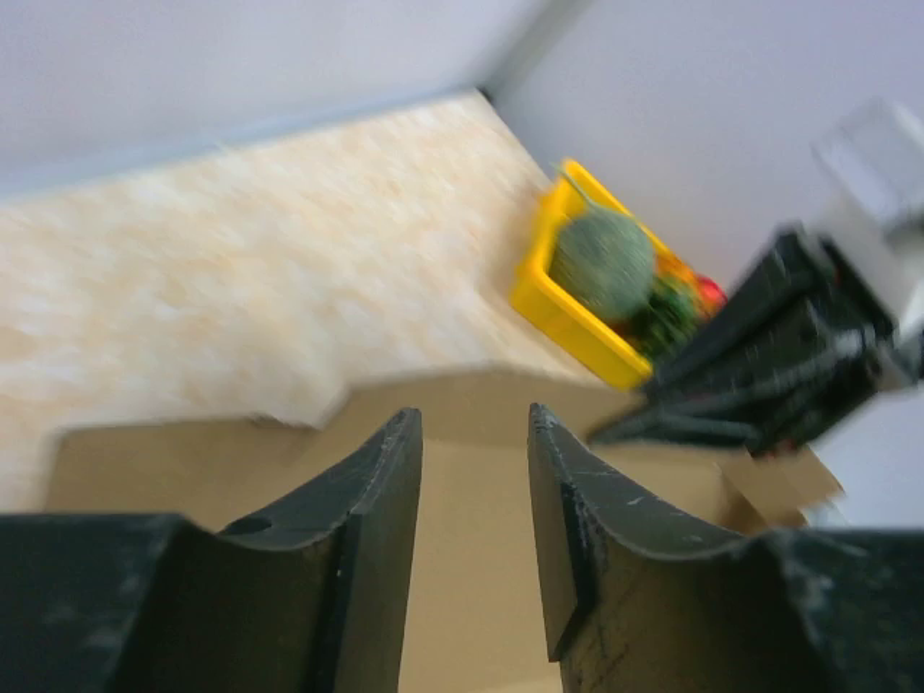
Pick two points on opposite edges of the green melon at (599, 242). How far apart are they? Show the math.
Physical size ~ 9.7 cm
Opposite edges: (567, 291), (620, 213)
Size in the image = sqrt((620 - 567)**2 + (291 - 213)**2) = 94 px
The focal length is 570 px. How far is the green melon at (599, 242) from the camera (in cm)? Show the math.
Distance = focal length * physical size / size in the image = 570 * 9.7 / 94 = 58.8 cm
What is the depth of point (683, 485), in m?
0.358
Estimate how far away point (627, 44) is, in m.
0.721
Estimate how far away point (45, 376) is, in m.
0.314
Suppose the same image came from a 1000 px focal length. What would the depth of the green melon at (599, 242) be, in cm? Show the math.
Distance = focal length * physical size / size in the image = 1000 * 9.7 / 94 = 103.2 cm
